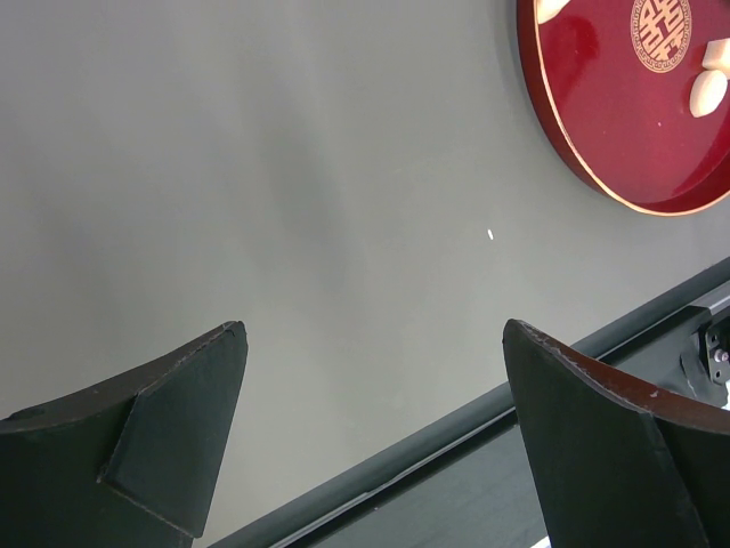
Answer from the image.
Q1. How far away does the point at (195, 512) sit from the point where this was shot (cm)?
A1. approximately 10.8 cm

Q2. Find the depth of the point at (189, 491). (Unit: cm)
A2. approximately 10.5 cm

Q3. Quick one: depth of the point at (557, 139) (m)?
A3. approximately 0.319 m

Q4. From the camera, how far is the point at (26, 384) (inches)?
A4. approximately 9.1 in

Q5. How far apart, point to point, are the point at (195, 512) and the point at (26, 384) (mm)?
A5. approximately 185 mm

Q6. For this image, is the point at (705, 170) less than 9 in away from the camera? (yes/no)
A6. no

